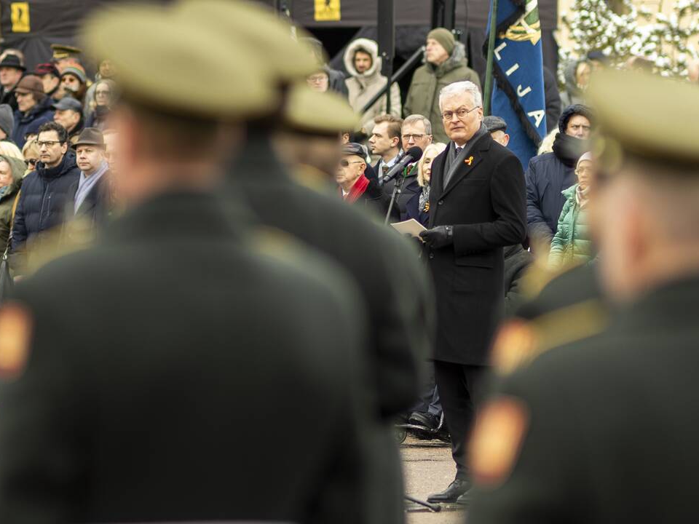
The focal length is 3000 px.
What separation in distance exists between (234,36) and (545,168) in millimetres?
12557

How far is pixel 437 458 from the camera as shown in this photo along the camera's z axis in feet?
55.5

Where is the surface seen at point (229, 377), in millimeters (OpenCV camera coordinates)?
(-176, 170, 4406)

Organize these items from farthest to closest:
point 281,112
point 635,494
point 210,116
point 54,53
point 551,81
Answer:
1. point 54,53
2. point 551,81
3. point 281,112
4. point 210,116
5. point 635,494

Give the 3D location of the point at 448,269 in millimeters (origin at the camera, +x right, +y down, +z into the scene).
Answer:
(487, 37, 14687)

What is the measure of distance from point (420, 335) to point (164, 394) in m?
3.38

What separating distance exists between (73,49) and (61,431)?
2726 cm

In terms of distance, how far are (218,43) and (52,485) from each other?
780 millimetres

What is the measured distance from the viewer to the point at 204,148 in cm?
445

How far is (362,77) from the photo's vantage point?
26.6 meters

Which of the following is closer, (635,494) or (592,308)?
(635,494)

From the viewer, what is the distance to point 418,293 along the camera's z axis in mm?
7711

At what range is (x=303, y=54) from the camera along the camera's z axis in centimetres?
654

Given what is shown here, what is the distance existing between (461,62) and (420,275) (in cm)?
1618

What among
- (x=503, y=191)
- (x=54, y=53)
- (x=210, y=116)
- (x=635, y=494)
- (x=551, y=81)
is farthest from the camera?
(x=54, y=53)

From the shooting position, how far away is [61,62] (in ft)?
96.2

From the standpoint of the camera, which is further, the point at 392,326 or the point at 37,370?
the point at 392,326

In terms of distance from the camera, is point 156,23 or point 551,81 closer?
point 156,23

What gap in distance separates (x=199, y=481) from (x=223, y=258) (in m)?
0.34

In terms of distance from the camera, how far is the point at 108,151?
1766cm

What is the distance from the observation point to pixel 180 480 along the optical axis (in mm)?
4414

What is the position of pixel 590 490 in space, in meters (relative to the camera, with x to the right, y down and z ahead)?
(0.29, 0.28, 3.64)

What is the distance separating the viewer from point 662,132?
3885 mm
